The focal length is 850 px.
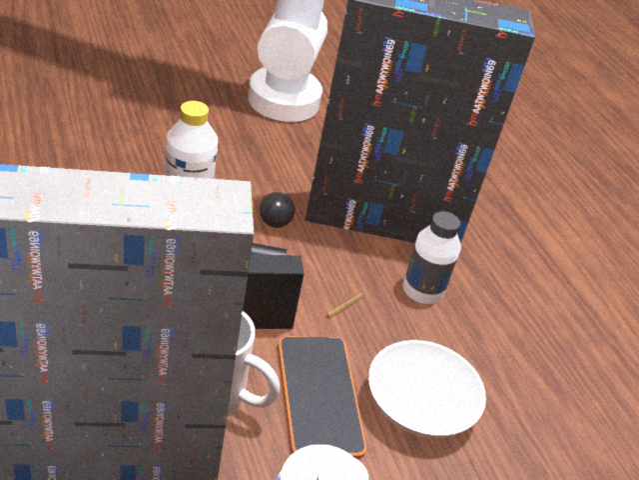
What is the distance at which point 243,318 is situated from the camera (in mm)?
785

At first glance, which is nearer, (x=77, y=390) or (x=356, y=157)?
(x=77, y=390)

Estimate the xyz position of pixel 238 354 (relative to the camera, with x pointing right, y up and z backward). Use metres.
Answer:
(-0.071, -0.100, -0.747)

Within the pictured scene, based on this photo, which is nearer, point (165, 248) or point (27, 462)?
point (165, 248)

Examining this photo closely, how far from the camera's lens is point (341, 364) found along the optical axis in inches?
34.01

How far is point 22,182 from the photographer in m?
0.527

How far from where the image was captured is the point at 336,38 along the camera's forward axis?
140.5 centimetres

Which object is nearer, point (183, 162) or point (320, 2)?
point (183, 162)

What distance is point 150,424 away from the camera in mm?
644

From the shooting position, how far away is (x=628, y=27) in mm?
1630

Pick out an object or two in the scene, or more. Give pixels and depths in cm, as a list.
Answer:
- ball (277,209): 99.0 cm
- bottle (433,259): 92.0 cm
- phone (320,394): 83.0 cm
- box (273,290): 85.7 cm

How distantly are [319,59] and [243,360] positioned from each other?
2.315ft

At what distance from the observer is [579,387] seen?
35.60 inches

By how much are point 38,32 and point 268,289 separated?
658 millimetres

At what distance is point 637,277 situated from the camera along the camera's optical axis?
3.479 ft

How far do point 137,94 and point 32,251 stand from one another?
0.704 metres

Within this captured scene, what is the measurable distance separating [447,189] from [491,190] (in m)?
0.188

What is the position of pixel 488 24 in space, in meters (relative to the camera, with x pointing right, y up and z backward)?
(0.170, 0.216, -0.855)
